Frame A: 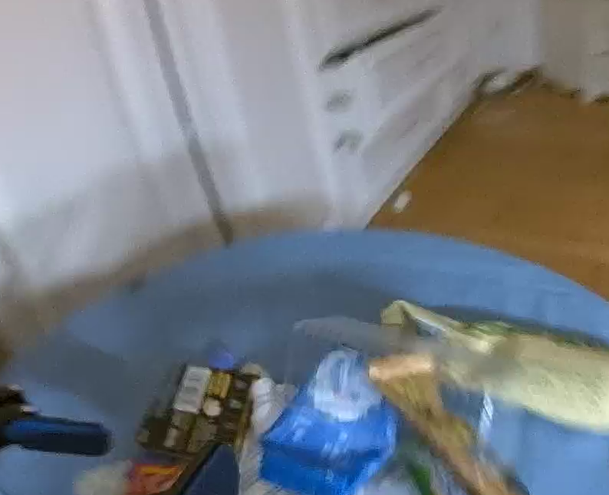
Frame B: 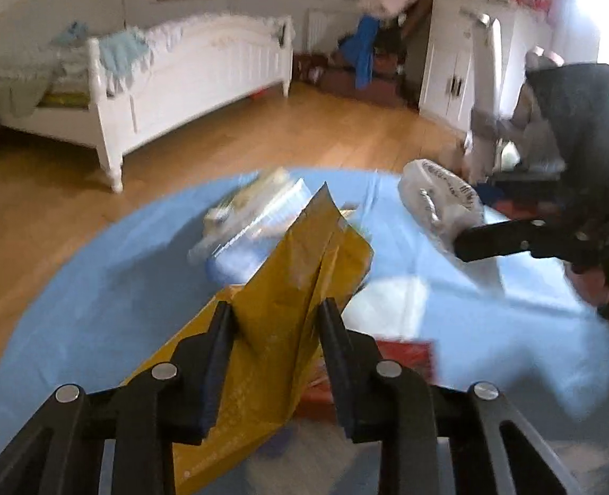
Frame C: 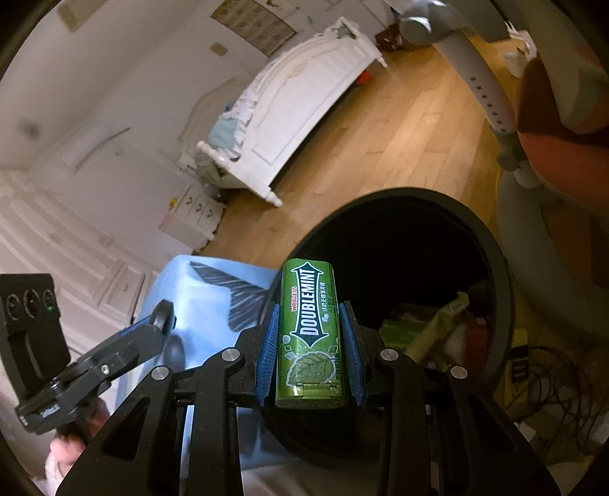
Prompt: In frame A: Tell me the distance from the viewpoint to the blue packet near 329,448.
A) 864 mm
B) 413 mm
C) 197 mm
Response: C

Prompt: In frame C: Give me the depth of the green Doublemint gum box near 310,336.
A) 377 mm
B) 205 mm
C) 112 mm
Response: C

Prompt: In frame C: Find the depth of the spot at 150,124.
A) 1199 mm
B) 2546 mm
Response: B

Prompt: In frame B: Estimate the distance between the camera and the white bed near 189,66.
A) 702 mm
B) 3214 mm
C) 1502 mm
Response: C

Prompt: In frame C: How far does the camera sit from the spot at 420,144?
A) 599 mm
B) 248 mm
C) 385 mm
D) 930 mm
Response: D

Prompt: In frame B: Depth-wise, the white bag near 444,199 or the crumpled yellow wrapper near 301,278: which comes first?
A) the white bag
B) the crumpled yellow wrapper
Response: B

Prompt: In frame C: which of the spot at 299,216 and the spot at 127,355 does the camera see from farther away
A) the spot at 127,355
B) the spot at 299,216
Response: B

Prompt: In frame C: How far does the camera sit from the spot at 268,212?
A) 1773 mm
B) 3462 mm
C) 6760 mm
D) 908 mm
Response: A

